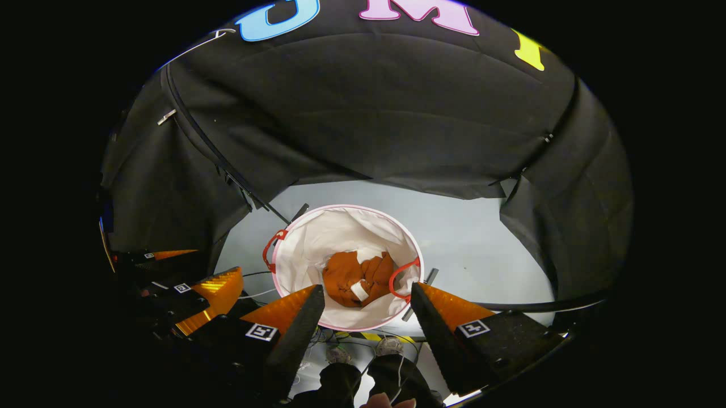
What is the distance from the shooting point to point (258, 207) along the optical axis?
1210 millimetres

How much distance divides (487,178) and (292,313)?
119.1cm

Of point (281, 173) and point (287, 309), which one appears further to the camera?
point (281, 173)

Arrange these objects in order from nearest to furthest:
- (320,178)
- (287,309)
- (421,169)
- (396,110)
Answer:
(287,309), (396,110), (421,169), (320,178)

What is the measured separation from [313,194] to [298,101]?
2.354 feet

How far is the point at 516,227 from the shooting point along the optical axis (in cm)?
92.6

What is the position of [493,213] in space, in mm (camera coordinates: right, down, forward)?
(868, 36, 1011)

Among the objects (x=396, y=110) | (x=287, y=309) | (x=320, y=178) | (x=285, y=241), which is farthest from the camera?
(x=320, y=178)

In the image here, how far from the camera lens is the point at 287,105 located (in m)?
0.59

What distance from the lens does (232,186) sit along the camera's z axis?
1000mm

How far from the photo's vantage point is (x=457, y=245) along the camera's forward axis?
0.94 m

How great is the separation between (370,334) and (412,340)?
15.9 cm

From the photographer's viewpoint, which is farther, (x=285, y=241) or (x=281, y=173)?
(x=281, y=173)

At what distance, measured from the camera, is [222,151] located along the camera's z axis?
715mm

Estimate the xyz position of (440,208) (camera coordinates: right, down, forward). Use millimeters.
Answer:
(467, 1, 1050)

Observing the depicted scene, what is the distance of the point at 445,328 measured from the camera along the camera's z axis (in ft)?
0.23

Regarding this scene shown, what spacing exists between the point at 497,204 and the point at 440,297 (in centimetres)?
127.5

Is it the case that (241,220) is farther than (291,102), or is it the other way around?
(241,220)

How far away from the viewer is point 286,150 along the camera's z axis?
85.2 cm

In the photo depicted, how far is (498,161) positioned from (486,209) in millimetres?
399

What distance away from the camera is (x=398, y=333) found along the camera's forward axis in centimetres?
49.8

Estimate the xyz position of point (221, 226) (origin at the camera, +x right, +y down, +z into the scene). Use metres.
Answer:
(-1.114, 0.157, 1.080)

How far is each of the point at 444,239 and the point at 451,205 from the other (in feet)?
0.85
